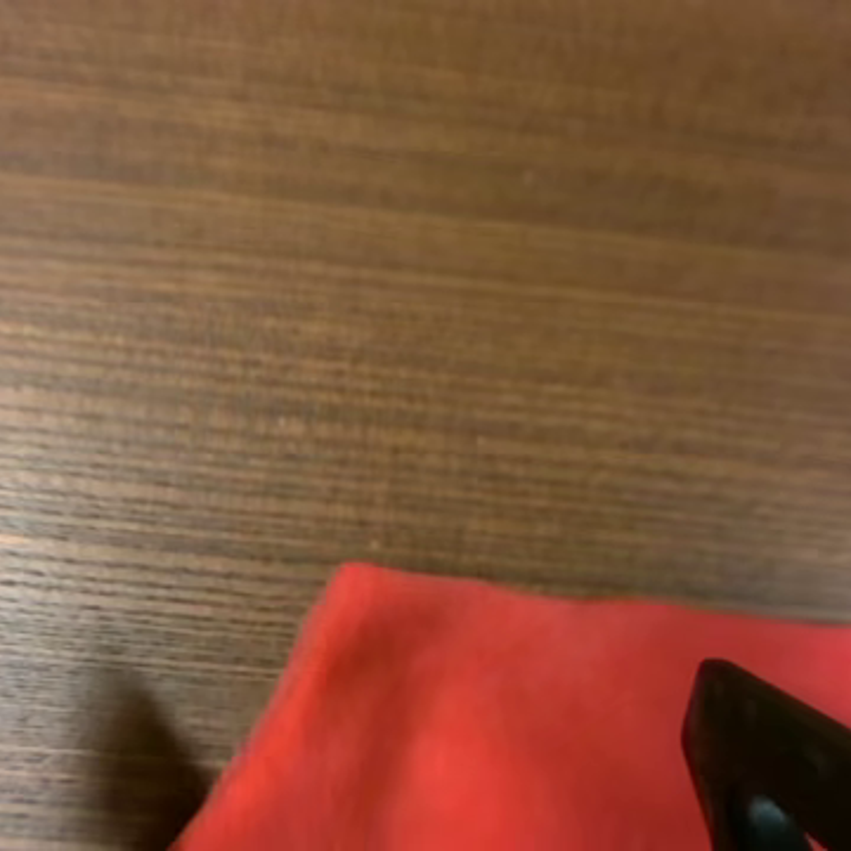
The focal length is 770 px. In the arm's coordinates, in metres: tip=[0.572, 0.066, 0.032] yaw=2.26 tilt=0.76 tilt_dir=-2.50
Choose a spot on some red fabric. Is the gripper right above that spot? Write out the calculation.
Red fabric: at (471, 724)
Where the gripper would land: (310, 688)
Error right in the picture ≈ 0.029 m
Error up in the picture ≈ -0.006 m
Picture right, in the arm's axes = (cos(yaw), sin(yaw)) = (cos(2.26), sin(2.26)) = (-0.636, 0.772)
Picture up, in the arm's axes = (-sin(yaw), cos(yaw)) = (-0.772, -0.636)
Move = error right * picture right + error up * picture up = 0.029 * (-0.636, 0.772) + (-0.006) * (-0.772, -0.636) = (-0.014, 0.026) m
Target = tip + move = (0.572, 0.066) + (-0.014, 0.026) = (0.558, 0.092) m
Length of the move = sqrt((-0.014)^2 + 0.026^2) = 0.030 m
Lined up (within 0.02 m)? 0.030 >= 0.02, so no
